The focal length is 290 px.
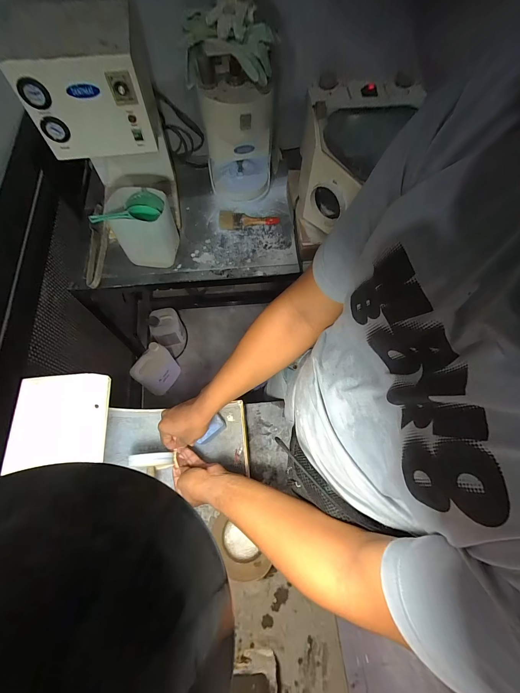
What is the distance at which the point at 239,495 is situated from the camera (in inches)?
17.59

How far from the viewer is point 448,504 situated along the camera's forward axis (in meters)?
0.213

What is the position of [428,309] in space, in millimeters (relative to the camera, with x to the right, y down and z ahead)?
(131, -29, 226)

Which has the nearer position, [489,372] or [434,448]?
[489,372]

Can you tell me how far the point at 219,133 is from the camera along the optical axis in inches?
31.06

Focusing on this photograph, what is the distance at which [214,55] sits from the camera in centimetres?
65.8

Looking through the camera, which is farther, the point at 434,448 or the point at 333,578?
the point at 333,578

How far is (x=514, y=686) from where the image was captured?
0.177m

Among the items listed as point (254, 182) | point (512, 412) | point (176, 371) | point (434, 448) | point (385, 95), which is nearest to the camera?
point (512, 412)

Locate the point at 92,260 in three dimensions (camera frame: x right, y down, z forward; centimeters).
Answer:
(-49.2, -25.1, 84.7)

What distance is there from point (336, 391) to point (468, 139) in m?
0.255

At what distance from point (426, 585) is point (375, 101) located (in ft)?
2.976

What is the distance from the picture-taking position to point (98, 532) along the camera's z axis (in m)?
0.114

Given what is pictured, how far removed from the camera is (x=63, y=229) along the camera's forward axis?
1039 mm

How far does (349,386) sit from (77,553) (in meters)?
0.292

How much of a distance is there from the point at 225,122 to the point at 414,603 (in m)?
0.981

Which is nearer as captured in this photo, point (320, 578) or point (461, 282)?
point (461, 282)

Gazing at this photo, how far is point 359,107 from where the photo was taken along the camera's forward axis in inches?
26.74

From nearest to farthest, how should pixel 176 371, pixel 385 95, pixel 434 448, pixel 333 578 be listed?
1. pixel 434 448
2. pixel 333 578
3. pixel 385 95
4. pixel 176 371

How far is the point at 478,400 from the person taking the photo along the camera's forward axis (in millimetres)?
192

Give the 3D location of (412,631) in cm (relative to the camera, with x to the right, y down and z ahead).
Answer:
(12.4, 23.0, 23.4)

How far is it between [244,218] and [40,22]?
1.922ft

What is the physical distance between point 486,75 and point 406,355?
0.205m
